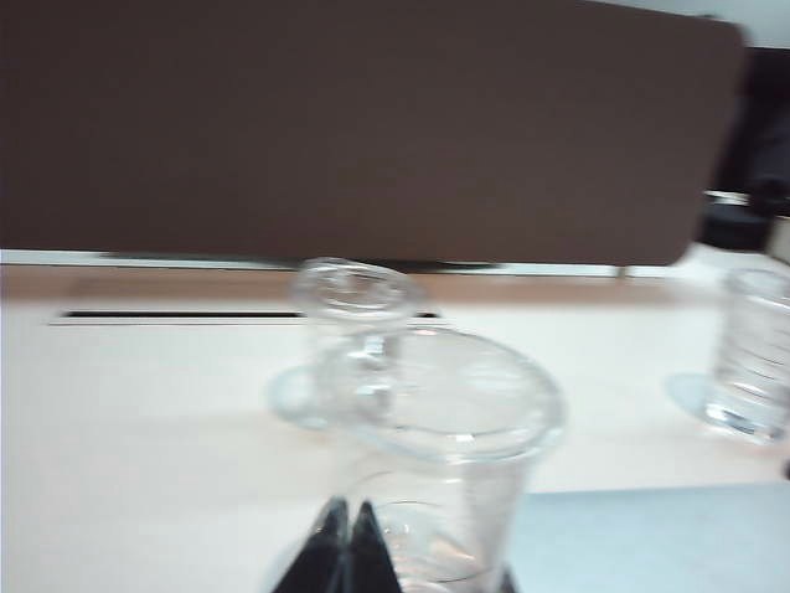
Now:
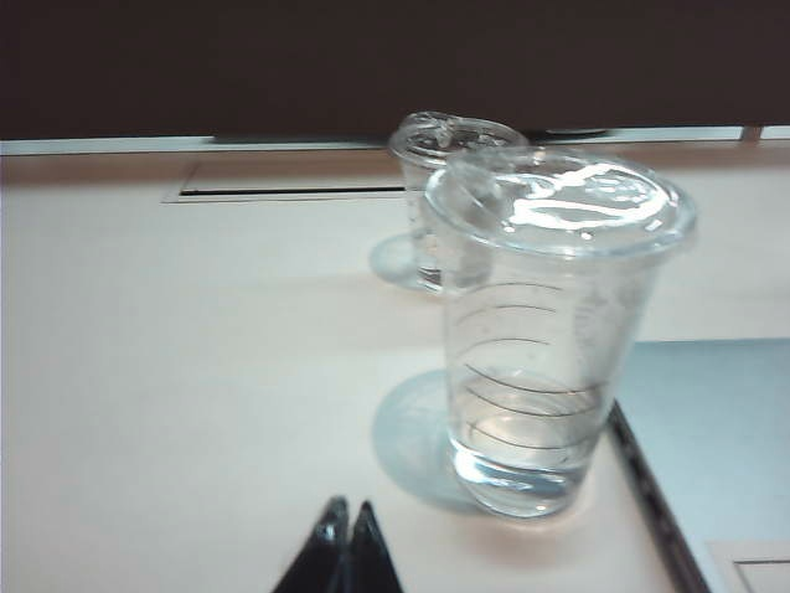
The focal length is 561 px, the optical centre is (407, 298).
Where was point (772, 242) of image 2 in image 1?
[640, 379]
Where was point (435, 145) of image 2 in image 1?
[334, 292]
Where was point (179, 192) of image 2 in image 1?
[64, 313]
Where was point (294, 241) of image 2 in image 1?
[186, 372]
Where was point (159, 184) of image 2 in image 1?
[43, 302]
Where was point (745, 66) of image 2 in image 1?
[611, 216]
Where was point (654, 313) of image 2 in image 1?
[540, 454]
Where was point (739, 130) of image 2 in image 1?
[611, 269]
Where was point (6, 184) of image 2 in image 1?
out of view
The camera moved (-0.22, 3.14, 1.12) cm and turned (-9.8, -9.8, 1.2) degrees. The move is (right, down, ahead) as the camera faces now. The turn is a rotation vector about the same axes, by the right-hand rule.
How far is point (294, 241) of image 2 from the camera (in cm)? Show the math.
Same point in image 1: (186, 372)
Lens distortion: small
With the camera's turn undone = (186, 372) rotated by (9.8, 9.8, -1.2) degrees = (293, 277)
Shift in y = 277 - 241 = 36 px
Pixels from centre = 277 - 298 = -21 px
Depth = (focal length * move down - pixels from centre * move ahead) / shift = (561 * 3.14 - (-21) * 1.12) / 36 = (1761.54 - (-23.52)) / 36 = 1785.06 / 36 = 49.6 cm
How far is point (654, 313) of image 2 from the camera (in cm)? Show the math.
Same point in image 1: (540, 454)
Lens distortion: small
With the camera's turn undone = (540, 454) rotated by (9.8, 9.8, -1.2) degrees = (643, 356)
Shift in y = 356 - 313 = 43 px
Pixels from centre = 356 - 298 = 58 px
Depth = (focal length * move down - pixels from centre * move ahead) / shift = (561 * 3.14 - 58 * 1.12) / 43 = (1761.54 - 64.96) / 43 = 1696.58 / 43 = 39.5 cm
